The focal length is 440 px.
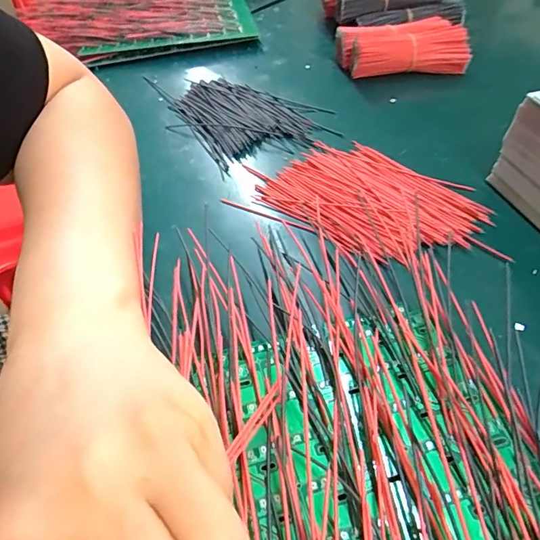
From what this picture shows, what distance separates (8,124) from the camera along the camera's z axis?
231mm

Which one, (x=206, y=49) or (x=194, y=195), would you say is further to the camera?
(x=206, y=49)

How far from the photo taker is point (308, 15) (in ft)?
1.947

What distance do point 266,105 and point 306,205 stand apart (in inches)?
6.09

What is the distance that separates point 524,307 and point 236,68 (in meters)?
0.388

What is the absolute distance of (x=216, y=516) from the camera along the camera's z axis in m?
0.118

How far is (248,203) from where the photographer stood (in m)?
0.335

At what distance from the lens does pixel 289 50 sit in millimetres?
519

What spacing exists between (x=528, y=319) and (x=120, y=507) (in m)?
0.238

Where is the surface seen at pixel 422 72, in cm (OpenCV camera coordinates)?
(16.0, -20.7, 45.5)

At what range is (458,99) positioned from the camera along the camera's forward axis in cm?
44.4

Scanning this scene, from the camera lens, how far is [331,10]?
54.6 cm

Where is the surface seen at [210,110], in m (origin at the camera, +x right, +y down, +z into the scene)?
(-0.057, -0.152, 0.414)

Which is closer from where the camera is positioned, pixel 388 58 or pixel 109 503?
pixel 109 503

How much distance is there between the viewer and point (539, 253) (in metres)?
0.284

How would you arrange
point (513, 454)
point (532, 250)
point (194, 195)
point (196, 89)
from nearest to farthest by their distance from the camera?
point (513, 454) < point (532, 250) < point (194, 195) < point (196, 89)

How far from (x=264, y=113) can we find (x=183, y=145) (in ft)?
0.276

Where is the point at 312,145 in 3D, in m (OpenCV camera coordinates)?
(0.036, -0.107, 0.375)

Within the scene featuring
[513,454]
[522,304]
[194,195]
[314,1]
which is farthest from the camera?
[314,1]

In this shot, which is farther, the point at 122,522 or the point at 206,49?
the point at 206,49

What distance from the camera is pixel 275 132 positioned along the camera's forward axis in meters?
0.391

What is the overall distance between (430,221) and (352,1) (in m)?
0.322

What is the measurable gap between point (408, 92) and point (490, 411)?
1.182ft
